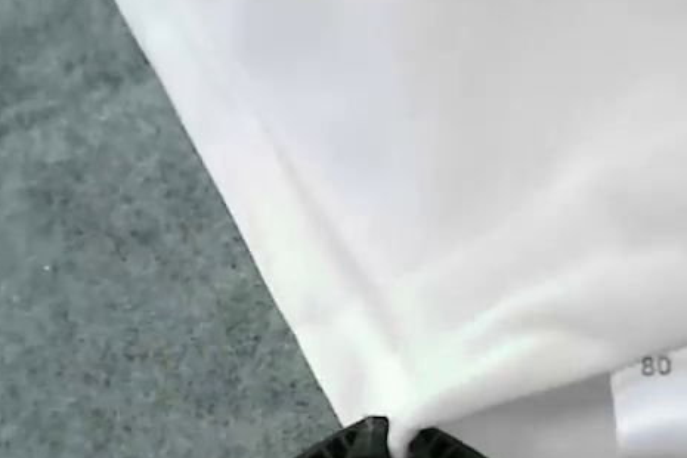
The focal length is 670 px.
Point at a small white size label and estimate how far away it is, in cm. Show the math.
Pixel: (661, 401)
Endpoints: (657, 354), (666, 456)
Apparent span = sqrt((666 - 657)^2 + (456 - 354)^2) = 102 px
Real span: about 1.8 cm
Distance from the camera = focal length * real span / apparent span = 670 * 1.8 / 102 = 11.8 cm
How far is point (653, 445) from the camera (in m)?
0.12
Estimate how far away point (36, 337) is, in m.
0.17
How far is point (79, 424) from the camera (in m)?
0.17
